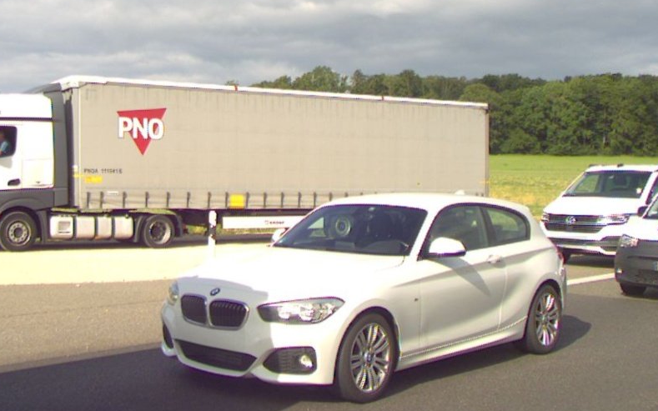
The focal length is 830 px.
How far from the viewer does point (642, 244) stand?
12.2 m

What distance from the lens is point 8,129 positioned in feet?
67.0

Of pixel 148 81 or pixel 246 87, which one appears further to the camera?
pixel 246 87

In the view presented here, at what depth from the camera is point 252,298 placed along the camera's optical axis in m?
5.73

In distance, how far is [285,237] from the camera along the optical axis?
744cm

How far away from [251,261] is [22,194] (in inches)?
540

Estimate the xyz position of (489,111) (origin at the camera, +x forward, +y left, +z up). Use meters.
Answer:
(27.15, -4.83, 2.82)

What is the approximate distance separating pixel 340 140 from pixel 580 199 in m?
8.00

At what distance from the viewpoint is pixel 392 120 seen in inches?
980

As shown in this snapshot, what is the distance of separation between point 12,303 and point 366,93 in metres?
15.9

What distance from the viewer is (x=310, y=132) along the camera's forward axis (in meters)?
23.2

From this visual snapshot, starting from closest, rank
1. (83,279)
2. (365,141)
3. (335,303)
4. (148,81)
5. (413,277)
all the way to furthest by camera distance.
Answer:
(335,303) < (413,277) < (83,279) < (148,81) < (365,141)

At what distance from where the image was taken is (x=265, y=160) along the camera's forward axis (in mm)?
22300

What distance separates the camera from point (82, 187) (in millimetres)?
19228

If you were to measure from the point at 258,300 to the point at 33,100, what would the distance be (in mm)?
14641

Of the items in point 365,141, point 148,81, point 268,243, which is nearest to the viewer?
point 268,243

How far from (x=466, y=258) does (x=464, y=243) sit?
0.19m

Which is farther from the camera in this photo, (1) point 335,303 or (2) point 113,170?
(2) point 113,170

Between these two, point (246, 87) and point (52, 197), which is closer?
point (52, 197)

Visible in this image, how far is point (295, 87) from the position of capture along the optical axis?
2286cm

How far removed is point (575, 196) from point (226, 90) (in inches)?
347

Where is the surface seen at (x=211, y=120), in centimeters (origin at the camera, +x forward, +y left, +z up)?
(2132, 305, 212)

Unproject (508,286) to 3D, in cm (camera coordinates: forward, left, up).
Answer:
(743, -146, -65)
